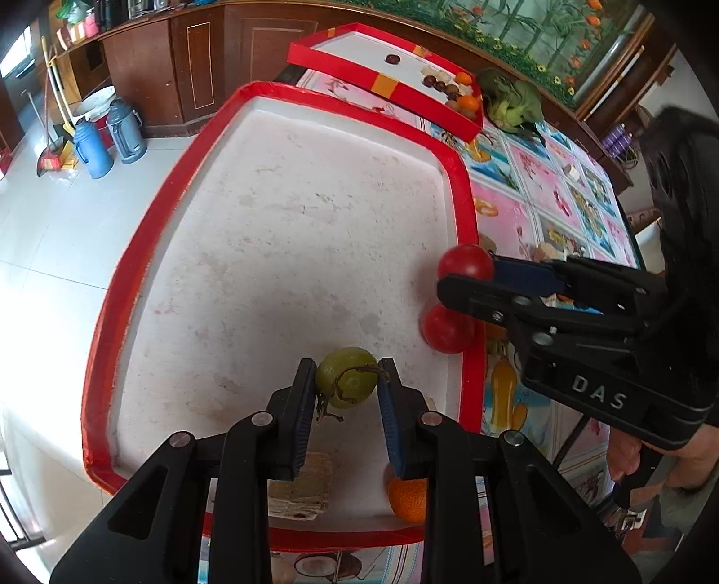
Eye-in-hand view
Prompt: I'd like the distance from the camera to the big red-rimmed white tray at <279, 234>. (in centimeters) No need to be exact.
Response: 16 cm

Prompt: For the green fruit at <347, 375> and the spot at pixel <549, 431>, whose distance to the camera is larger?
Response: The spot at pixel <549, 431>

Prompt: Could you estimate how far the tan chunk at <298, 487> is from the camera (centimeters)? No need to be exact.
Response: 9 cm

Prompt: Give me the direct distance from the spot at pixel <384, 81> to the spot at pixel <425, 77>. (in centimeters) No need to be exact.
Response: 11 cm

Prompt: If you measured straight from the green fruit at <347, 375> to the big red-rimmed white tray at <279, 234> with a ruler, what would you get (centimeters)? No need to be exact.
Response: 10 cm

